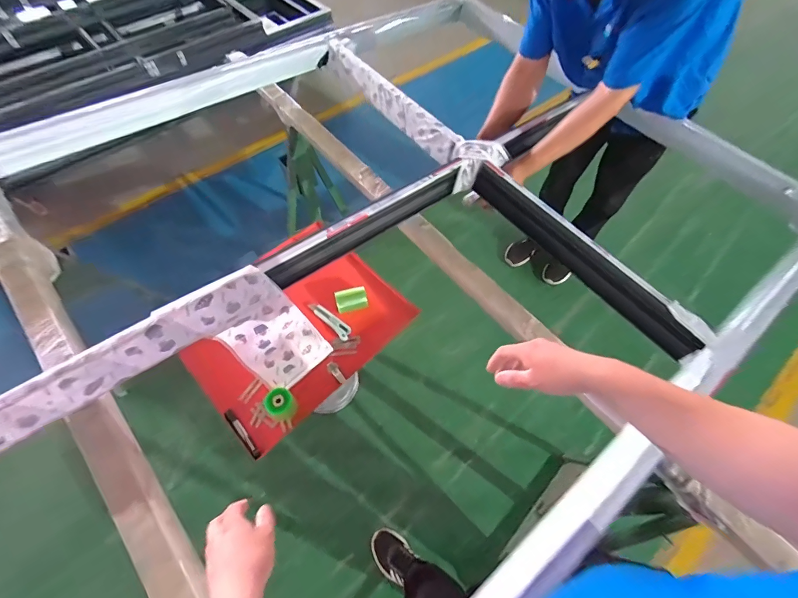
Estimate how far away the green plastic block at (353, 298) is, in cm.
100.1
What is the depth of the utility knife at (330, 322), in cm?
100.3
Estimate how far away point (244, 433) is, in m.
0.853
